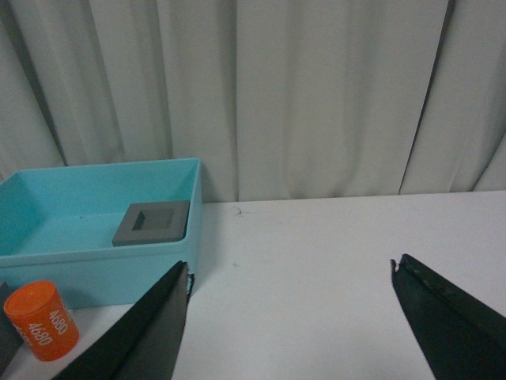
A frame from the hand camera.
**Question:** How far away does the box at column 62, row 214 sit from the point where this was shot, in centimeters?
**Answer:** approx. 58.9 cm

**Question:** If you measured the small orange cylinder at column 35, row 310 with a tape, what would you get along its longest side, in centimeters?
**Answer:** approx. 9.1 cm

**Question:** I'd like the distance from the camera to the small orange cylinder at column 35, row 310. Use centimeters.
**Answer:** approx. 31.3 cm

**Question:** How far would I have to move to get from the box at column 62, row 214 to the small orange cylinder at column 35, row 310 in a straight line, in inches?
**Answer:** approx. 12.6 in

